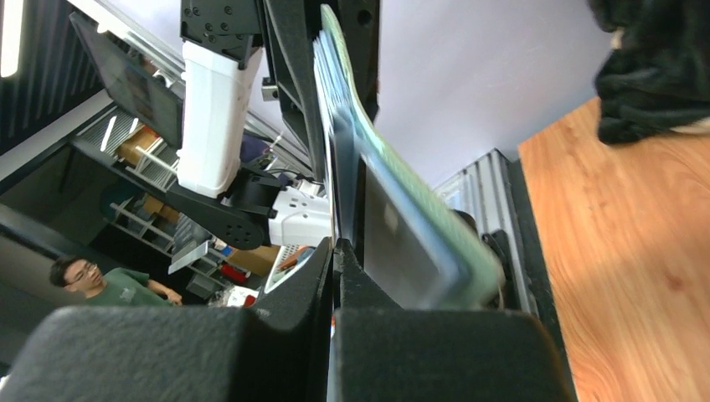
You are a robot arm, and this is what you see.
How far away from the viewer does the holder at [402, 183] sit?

About 121 mm from the camera.

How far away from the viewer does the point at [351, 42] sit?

About 190 mm from the camera.

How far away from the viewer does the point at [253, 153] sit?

About 748 mm from the camera.

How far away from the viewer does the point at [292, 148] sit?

About 764 mm from the camera.

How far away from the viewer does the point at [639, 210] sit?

About 408 mm from the camera.

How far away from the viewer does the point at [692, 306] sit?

About 321 mm from the camera.

